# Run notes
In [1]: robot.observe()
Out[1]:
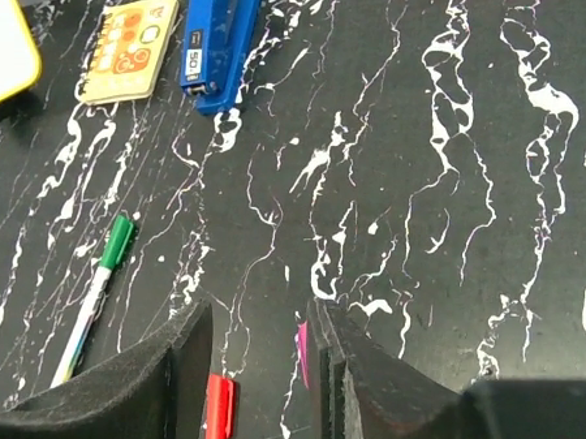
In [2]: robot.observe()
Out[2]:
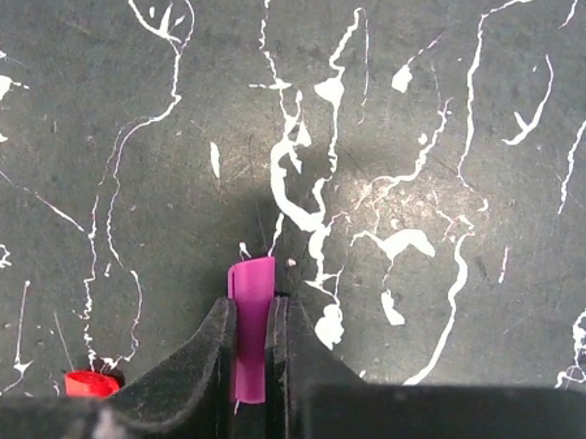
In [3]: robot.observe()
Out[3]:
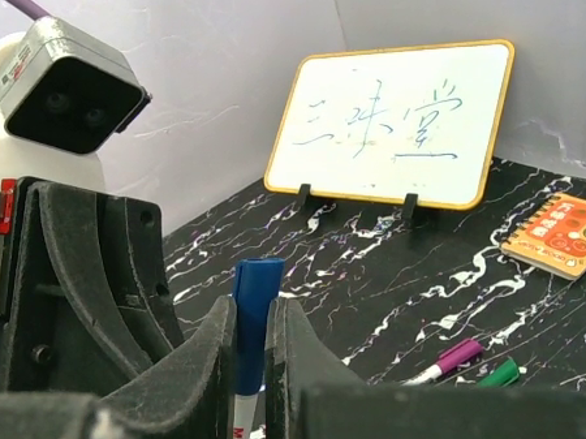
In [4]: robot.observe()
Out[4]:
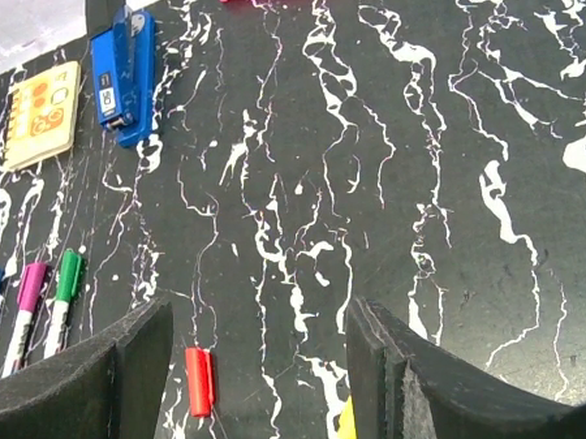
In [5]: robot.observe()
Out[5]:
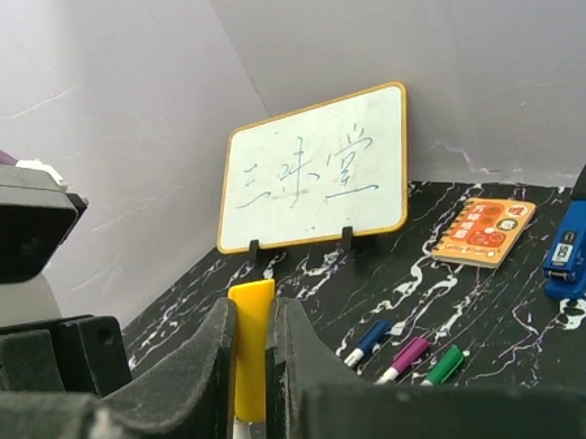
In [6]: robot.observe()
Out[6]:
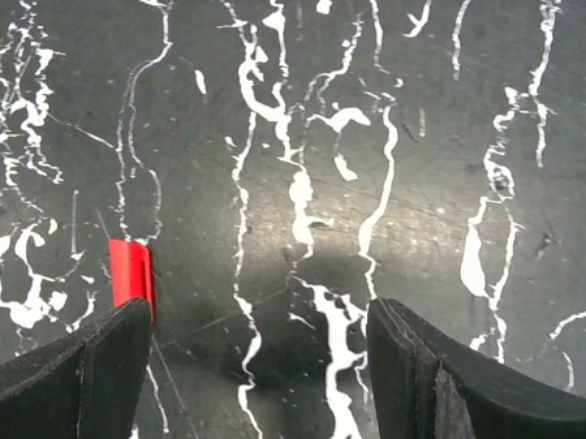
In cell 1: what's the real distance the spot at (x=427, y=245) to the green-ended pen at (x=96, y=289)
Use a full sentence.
Taking depth into account, the spot at (x=427, y=245) and the green-ended pen at (x=96, y=289) are 23.5 cm apart.
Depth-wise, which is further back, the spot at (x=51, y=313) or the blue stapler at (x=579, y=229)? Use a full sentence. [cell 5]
For the spot at (x=51, y=313) versus the blue stapler at (x=579, y=229), the deeper object is the blue stapler at (x=579, y=229).
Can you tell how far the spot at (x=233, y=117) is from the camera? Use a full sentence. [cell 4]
The spot at (x=233, y=117) lies at roughly 40.0 cm from the camera.
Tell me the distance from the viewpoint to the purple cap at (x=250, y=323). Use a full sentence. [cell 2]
The distance from the camera to the purple cap at (x=250, y=323) comes out to 14.1 cm.
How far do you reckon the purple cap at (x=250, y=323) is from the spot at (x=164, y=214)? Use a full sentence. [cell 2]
The estimated distance from the spot at (x=164, y=214) to the purple cap at (x=250, y=323) is 4.2 cm.
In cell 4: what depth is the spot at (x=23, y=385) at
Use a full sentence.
Measured from the camera, the spot at (x=23, y=385) is 8.0 cm away.
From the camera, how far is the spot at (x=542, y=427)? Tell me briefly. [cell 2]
The depth of the spot at (x=542, y=427) is 3.2 cm.
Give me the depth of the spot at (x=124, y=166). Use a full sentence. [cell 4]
Measured from the camera, the spot at (x=124, y=166) is 42.8 cm away.
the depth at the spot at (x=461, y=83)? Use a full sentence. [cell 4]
The camera sees the spot at (x=461, y=83) at a depth of 33.1 cm.
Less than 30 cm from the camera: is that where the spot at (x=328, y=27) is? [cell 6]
yes
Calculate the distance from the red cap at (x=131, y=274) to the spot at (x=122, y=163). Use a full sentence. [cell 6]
The red cap at (x=131, y=274) and the spot at (x=122, y=163) are 4.7 cm apart.
